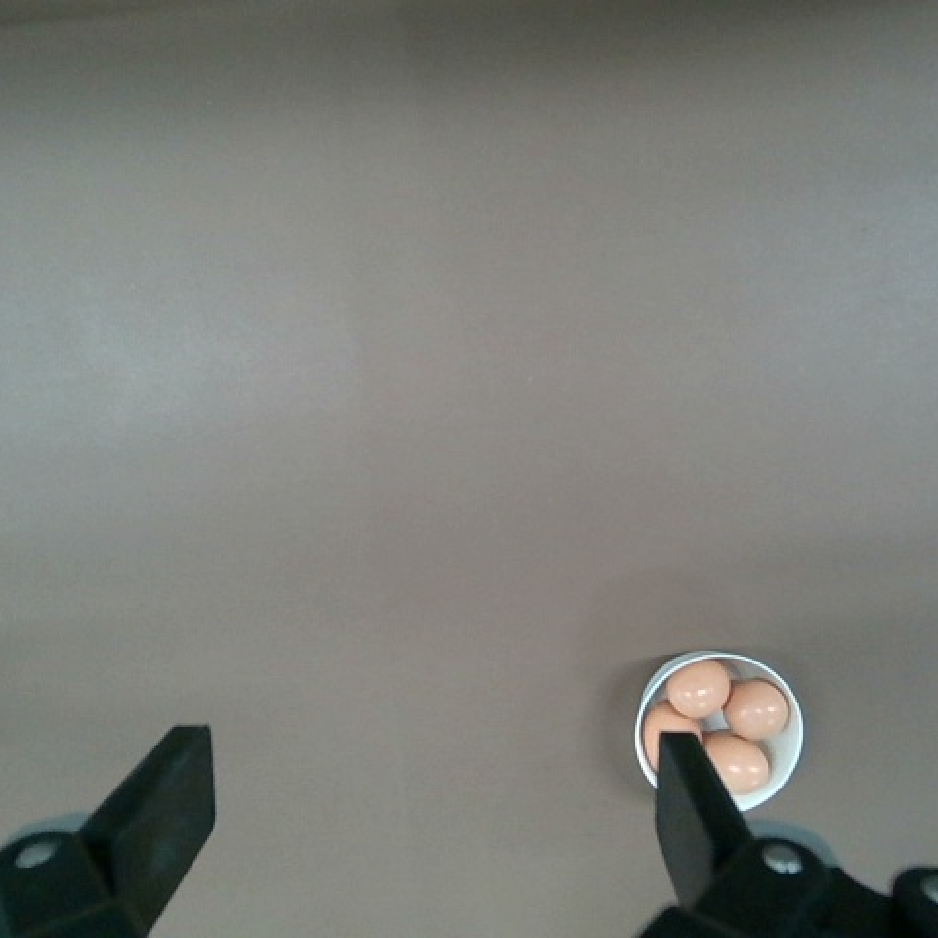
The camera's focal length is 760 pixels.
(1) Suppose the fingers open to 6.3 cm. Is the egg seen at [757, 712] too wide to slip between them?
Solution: No.
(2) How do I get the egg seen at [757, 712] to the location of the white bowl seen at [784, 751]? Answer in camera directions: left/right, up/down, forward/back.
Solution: Right 2.3 cm / down 3.1 cm / forward 1.0 cm.
